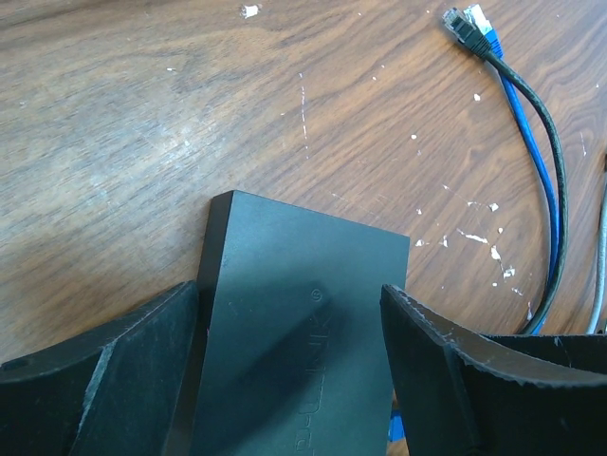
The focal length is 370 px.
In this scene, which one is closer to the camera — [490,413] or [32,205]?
[490,413]

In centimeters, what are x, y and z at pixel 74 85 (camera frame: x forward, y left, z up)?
(13.6, 8.8, 5.4)

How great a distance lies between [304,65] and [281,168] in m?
0.06

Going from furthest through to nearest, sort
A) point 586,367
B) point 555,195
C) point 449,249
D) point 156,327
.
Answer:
point 555,195 → point 449,249 → point 586,367 → point 156,327

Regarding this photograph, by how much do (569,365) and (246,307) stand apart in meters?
0.15

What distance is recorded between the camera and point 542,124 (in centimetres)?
32.9

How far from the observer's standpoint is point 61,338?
0.13 metres

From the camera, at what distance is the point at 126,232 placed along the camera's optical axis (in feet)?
0.47

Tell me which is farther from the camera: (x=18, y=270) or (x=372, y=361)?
(x=372, y=361)

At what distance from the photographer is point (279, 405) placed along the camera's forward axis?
14.1 centimetres

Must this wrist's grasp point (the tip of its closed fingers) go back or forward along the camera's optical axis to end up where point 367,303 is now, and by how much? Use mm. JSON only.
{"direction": "forward", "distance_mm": 19}

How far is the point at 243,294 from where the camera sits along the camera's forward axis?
0.14 meters

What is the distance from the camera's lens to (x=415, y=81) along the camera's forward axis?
23.9cm

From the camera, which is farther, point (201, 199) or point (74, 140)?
point (201, 199)

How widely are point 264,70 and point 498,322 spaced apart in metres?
0.24

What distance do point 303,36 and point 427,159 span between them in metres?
0.11

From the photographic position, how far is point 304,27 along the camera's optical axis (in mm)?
193

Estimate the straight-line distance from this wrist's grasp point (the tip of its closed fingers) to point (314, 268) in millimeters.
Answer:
14

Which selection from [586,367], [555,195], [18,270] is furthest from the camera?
[555,195]

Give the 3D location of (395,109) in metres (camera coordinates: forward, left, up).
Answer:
(0.228, -0.053, 0.075)

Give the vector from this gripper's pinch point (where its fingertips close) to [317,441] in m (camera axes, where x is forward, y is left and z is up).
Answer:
(0.003, -0.011, -0.062)

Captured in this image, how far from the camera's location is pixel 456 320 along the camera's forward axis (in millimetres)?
251

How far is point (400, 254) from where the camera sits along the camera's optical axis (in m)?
0.18

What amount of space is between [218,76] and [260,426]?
5.80 inches

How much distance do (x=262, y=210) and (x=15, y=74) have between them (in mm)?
97

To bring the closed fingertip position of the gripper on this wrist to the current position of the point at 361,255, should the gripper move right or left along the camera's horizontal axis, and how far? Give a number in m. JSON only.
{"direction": "right", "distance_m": 0.032}

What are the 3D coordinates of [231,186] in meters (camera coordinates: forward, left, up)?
(0.168, 0.035, 0.020)
